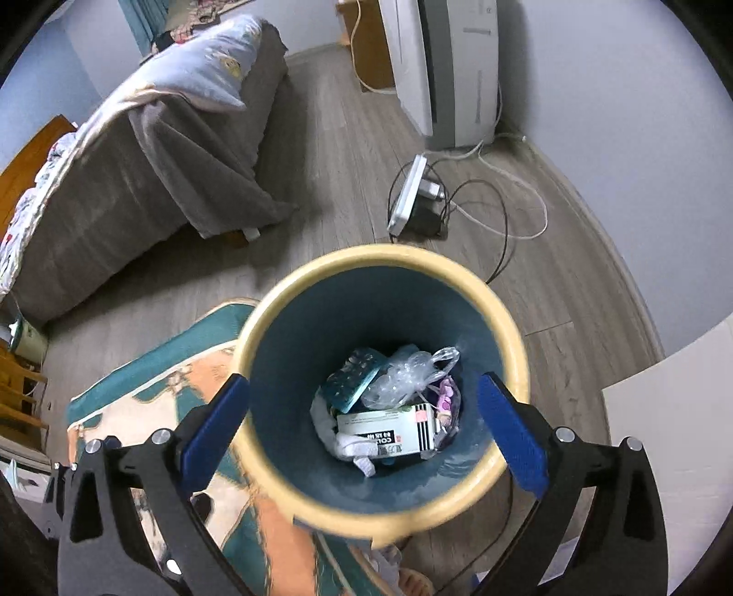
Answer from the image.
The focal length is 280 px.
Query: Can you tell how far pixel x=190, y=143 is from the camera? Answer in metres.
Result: 0.421 m
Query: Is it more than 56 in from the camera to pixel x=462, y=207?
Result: no
